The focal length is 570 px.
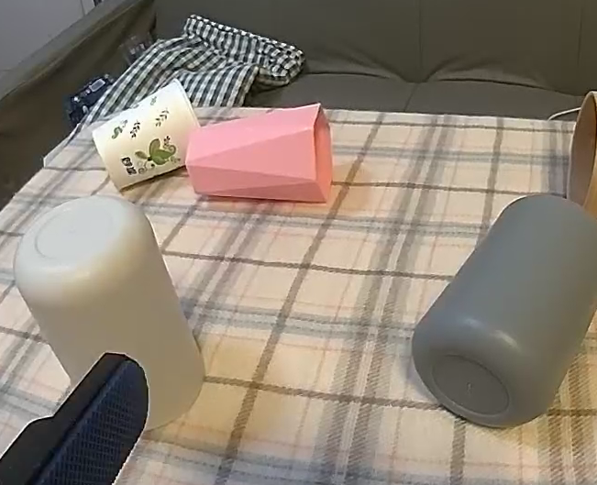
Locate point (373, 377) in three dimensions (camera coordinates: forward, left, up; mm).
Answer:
(282, -37, -69)

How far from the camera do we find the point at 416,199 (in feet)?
1.296

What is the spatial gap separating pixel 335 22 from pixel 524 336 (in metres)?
0.929

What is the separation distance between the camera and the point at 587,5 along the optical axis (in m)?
0.828

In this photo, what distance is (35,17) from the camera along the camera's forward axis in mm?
1475

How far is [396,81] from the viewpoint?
101.0cm

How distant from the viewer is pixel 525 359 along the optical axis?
210 mm

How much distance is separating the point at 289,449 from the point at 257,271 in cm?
13.0

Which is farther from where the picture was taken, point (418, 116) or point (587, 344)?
point (418, 116)

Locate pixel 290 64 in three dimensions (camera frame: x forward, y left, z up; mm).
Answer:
(1033, 21, 334)

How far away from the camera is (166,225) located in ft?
1.332

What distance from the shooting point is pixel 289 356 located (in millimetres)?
301

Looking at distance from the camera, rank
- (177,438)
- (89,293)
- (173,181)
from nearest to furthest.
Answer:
1. (89,293)
2. (177,438)
3. (173,181)

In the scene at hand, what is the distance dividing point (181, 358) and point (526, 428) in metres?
0.169

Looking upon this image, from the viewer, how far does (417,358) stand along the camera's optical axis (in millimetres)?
247

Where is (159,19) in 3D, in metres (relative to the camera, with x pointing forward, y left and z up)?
(1.163, 0.323, 0.484)

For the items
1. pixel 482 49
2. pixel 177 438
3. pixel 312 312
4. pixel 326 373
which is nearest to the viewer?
pixel 177 438

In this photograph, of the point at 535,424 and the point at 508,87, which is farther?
the point at 508,87

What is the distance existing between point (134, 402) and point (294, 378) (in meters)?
0.191

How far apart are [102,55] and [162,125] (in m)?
0.776

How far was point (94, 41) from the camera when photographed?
1.048 metres

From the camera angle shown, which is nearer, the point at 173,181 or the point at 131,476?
the point at 131,476

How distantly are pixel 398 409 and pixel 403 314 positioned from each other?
0.064 meters
